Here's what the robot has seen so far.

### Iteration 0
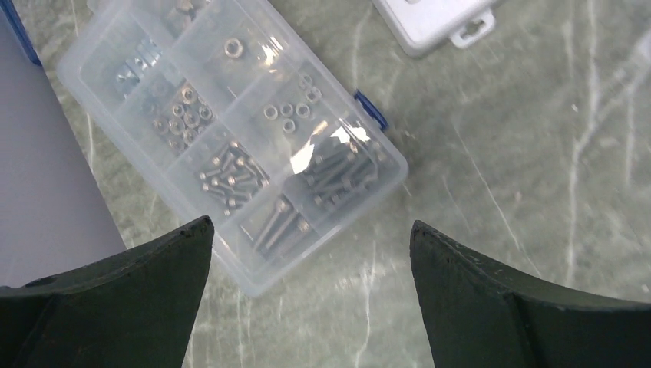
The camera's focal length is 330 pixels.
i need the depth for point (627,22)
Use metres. Point (627,22) has a depth from the camera of 0.191 m.

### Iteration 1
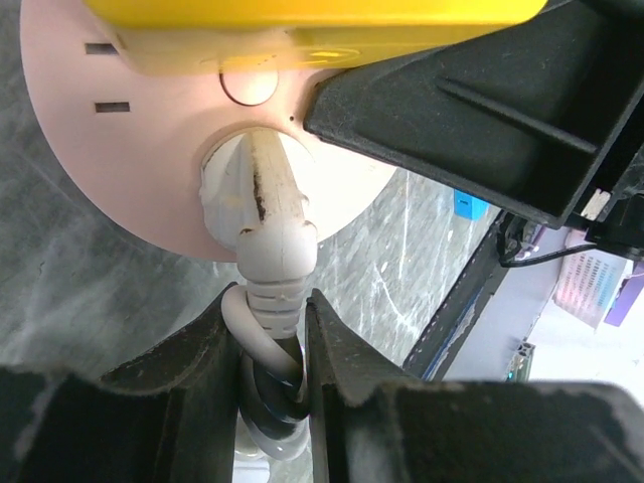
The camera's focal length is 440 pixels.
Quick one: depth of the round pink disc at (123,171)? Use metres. Along the camera's viewing axis, the round pink disc at (123,171) is 0.119 m out.
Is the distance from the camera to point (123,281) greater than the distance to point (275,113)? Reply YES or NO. YES

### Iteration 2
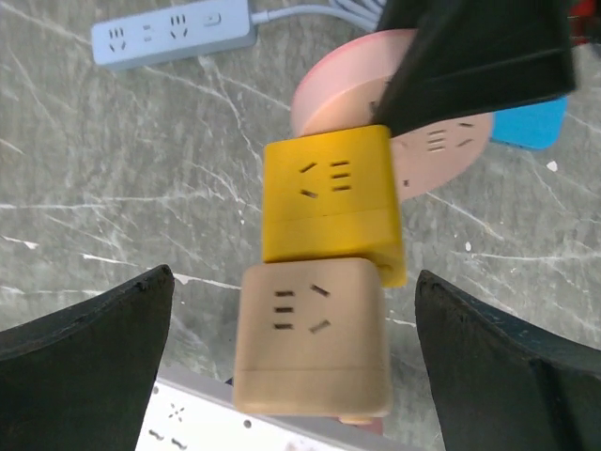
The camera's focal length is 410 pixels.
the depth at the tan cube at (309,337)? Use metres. In camera coordinates, the tan cube at (309,337) has a depth of 0.148 m.
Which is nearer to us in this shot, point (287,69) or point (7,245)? Of point (287,69) and point (7,245), the shallower in depth is point (287,69).
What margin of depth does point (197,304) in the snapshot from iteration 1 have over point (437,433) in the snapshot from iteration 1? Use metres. The depth gap between point (437,433) in the snapshot from iteration 1 and the farther point (197,304) in the snapshot from iteration 1 is 0.151 m.
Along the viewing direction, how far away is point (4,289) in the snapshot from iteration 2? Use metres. The camera sees point (4,289) in the snapshot from iteration 2 at a depth of 0.489 m.
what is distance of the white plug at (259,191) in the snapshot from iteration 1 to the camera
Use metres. Looking through the camera, the white plug at (259,191) in the snapshot from iteration 1 is about 0.108 m away.
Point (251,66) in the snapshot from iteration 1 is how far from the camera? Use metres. Along the camera's viewing axis, point (251,66) in the snapshot from iteration 1 is 0.108 m out.
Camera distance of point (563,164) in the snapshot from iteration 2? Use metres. In camera coordinates, point (563,164) in the snapshot from iteration 2 has a depth of 0.368 m.
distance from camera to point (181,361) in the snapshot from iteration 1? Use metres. From the lens, point (181,361) in the snapshot from iteration 1 is about 0.081 m away.
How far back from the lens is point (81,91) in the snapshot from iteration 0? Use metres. Point (81,91) in the snapshot from iteration 0 lies at roughly 0.217 m from the camera.
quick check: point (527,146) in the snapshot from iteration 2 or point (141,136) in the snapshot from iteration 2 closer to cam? Of point (527,146) in the snapshot from iteration 2 and point (141,136) in the snapshot from iteration 2, the shallower in depth is point (527,146) in the snapshot from iteration 2.
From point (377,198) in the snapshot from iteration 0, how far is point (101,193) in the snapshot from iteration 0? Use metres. The distance from point (377,198) in the snapshot from iteration 0 to point (101,193) in the snapshot from iteration 0 is 0.231 m.
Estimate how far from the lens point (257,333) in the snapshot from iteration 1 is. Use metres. The depth of point (257,333) in the snapshot from iteration 1 is 0.109 m.
